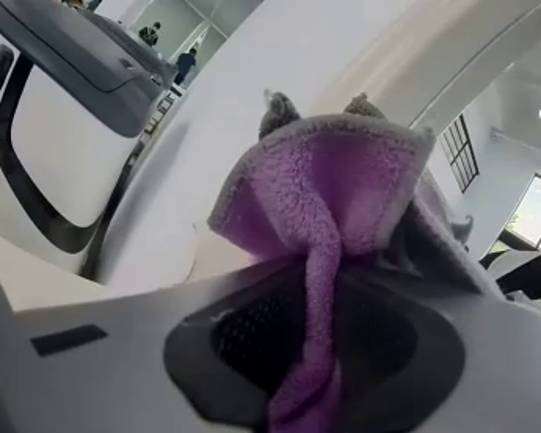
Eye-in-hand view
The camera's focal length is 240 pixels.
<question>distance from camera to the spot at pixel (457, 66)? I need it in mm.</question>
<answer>87 millimetres</answer>
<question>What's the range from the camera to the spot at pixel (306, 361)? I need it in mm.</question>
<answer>112 millimetres</answer>
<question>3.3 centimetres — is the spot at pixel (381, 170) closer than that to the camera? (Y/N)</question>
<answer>N</answer>
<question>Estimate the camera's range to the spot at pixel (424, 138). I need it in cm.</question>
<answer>7 centimetres</answer>
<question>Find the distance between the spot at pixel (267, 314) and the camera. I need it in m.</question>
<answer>0.08 metres</answer>
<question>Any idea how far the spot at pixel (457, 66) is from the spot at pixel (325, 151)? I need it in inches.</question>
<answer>4 inches</answer>
